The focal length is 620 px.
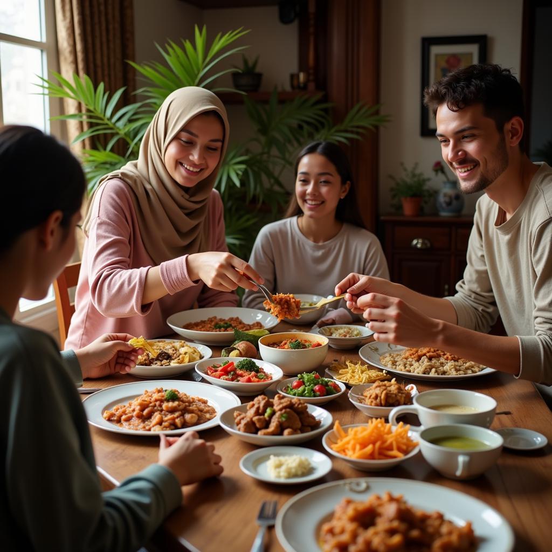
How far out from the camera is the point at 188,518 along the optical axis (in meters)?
1.09

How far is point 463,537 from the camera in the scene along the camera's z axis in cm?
94

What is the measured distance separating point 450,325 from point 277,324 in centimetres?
88

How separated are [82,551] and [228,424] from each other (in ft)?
1.69

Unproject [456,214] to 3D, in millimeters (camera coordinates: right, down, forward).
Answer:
(1423, -483, 4891)

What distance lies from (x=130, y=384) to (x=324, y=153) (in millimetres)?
1846

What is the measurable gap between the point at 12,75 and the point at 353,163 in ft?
8.79

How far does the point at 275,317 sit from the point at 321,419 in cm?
95

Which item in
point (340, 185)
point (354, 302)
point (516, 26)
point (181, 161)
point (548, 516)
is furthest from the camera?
point (516, 26)

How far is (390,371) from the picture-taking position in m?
1.85

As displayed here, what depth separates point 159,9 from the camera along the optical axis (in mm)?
4863

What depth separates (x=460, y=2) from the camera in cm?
501

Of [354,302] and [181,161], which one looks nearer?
[354,302]

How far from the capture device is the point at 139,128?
12.8 feet

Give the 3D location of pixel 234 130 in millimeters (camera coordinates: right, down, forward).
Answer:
(-371, -1307, 5574)

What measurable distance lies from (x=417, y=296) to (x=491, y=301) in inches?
13.2

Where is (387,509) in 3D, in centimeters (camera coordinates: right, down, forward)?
(17, 36, 96)

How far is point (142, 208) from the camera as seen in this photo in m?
2.41

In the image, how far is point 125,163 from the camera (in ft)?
11.9

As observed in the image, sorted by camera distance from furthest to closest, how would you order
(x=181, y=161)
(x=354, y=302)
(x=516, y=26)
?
(x=516, y=26) > (x=181, y=161) > (x=354, y=302)

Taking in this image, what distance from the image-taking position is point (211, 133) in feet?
8.21

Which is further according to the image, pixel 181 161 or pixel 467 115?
pixel 181 161

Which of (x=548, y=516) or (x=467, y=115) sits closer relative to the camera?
(x=548, y=516)
